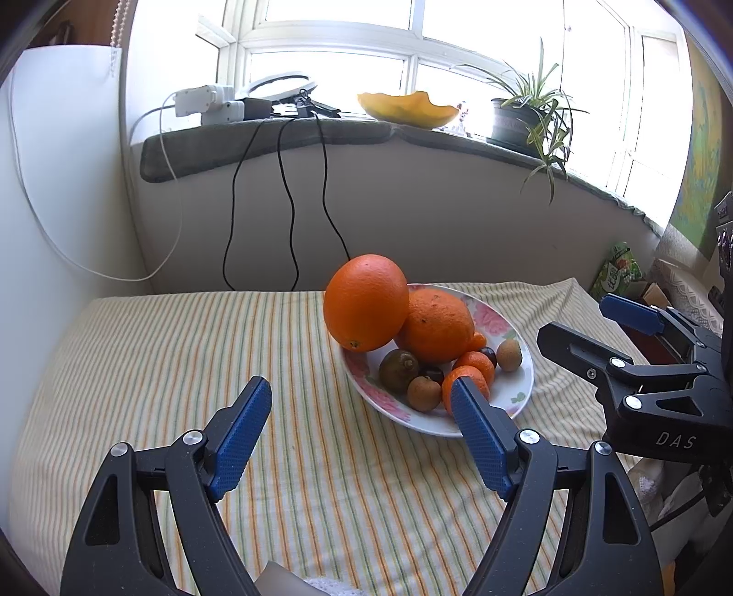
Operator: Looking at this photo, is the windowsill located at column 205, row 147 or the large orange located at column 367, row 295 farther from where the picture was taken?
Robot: I'd go with the windowsill.
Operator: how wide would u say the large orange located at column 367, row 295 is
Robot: 0.069 m or so.
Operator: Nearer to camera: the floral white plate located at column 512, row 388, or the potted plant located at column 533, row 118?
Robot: The closer one is the floral white plate.
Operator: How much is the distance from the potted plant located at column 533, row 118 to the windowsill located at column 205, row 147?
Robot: They're about 0.551 m apart.
